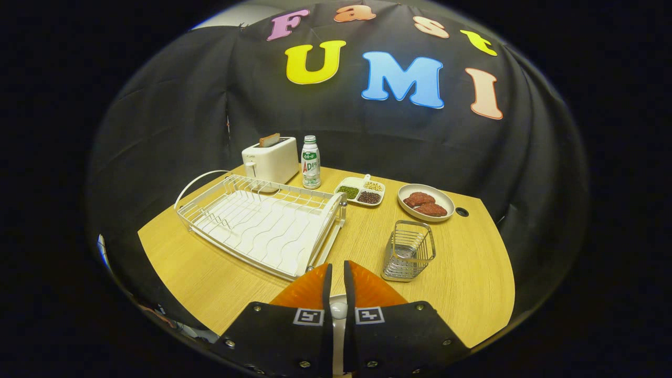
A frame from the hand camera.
Which is the more faraway one, point (474, 215) or point (275, 87)?

I think point (275, 87).

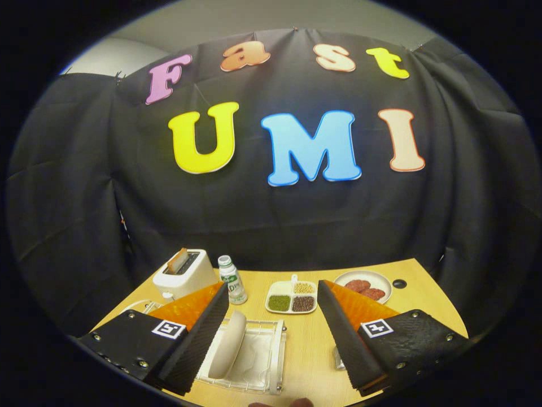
Which is the more faraway one, point (289, 288) or point (241, 230)?

I think point (241, 230).

